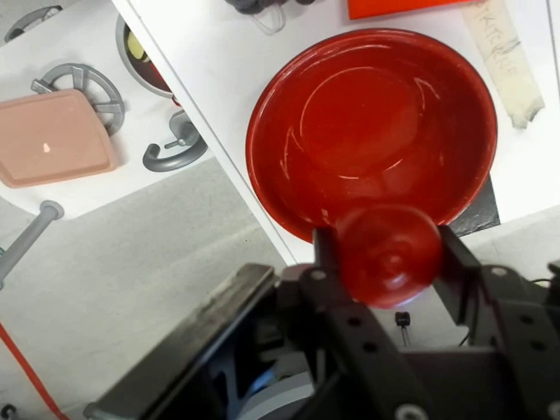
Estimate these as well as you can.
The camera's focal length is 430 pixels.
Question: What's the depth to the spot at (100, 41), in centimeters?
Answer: 66.9 centimeters

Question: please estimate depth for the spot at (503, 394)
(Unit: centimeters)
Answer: 8.1 centimeters

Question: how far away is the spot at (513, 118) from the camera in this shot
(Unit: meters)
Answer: 0.301 meters

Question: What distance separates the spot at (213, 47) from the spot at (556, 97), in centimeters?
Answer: 24.2 centimeters

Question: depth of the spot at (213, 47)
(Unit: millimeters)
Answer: 287 millimeters

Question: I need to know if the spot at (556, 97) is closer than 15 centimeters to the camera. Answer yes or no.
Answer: No

